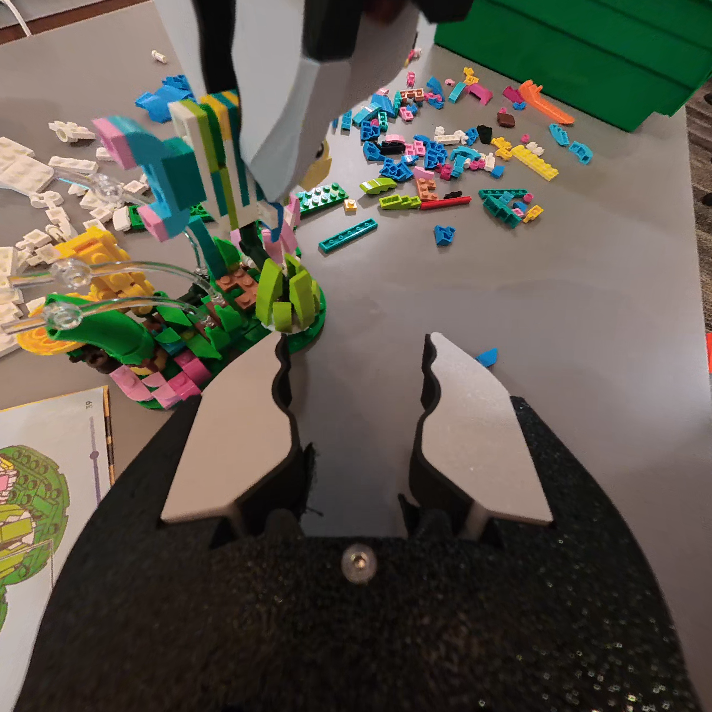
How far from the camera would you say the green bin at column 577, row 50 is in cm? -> 32.2cm
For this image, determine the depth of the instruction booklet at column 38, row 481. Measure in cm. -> 12.1cm
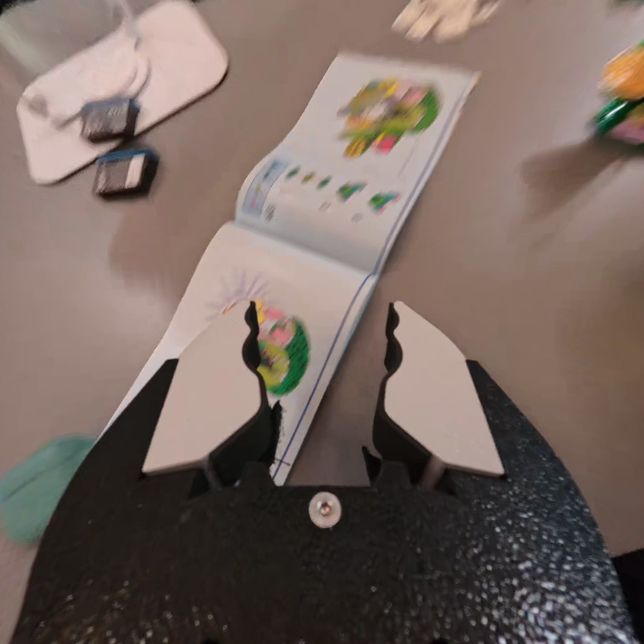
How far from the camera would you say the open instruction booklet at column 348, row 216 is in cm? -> 19.4cm
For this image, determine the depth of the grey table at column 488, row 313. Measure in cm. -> 17.2cm
